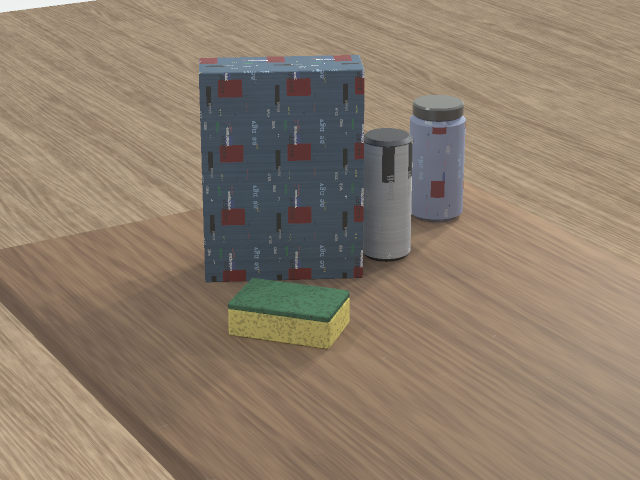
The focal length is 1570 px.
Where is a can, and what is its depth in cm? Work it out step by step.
Pixel: (387, 194)
Edge pixels: (386, 261), (388, 128)
Size in pixels = sqrt((388 - 386)**2 + (261 - 128)**2) = 133 px
Physical size ~ 14.0 cm
Distance = focal length * physical size / size in pixels = 1570 * 14.0 / 133 = 165.3 cm
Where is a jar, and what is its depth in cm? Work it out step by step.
Pixel: (437, 157)
Edge pixels: (438, 95), (438, 222)
Size in pixels = 222 - 95 = 127 px
Physical size ~ 14.2 cm
Distance = focal length * physical size / size in pixels = 1570 * 14.2 / 127 = 175.5 cm
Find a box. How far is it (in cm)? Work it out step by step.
Pixel: (282, 167)
Edge pixels: (202, 170), (363, 166)
Size in pixels = sqrt((363 - 202)**2 + (170 - 166)**2) = 161 px
Physical size ~ 16.1 cm
Distance = focal length * physical size / size in pixels = 1570 * 16.1 / 161 = 157.0 cm
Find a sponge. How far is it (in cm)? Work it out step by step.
Pixel: (289, 313)
Edge pixels: (228, 305), (348, 321)
Size in pixels = sqrt((348 - 228)**2 + (321 - 305)**2) = 121 px
Physical size ~ 11.7 cm
Distance = focal length * physical size / size in pixels = 1570 * 11.7 / 121 = 151.8 cm
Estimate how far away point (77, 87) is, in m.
5.170
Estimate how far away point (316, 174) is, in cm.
157.6
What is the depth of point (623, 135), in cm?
468.8
